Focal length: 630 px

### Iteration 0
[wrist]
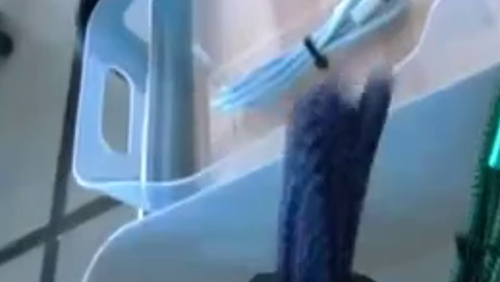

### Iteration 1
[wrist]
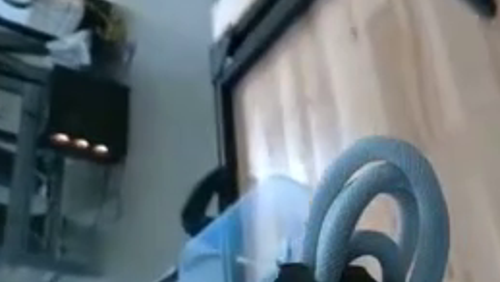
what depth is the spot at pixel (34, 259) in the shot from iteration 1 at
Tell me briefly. Estimated at 386.2 cm.
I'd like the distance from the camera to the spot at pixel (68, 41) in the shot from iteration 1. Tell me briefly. Somewhere near 460.0 cm.
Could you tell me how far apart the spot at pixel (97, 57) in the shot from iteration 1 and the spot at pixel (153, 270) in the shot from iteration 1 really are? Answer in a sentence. That's roughly 209.4 cm.
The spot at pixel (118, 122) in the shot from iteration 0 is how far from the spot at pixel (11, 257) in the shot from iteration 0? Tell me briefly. Estimated: 206.9 cm.
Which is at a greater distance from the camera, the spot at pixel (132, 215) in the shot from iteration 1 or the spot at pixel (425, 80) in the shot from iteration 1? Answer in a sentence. The spot at pixel (132, 215) in the shot from iteration 1 is further.
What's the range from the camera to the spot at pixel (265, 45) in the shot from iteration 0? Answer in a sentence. It's about 37.8 cm away.
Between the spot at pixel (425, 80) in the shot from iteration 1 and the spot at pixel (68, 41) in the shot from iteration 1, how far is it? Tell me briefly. About 435.9 cm apart.
